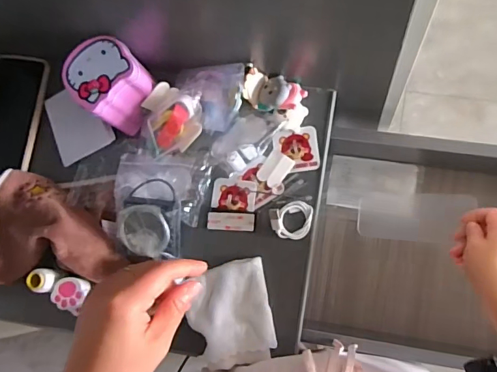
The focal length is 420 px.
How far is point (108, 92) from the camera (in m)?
0.477
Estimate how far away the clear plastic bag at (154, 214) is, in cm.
51.9
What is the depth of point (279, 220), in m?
0.506
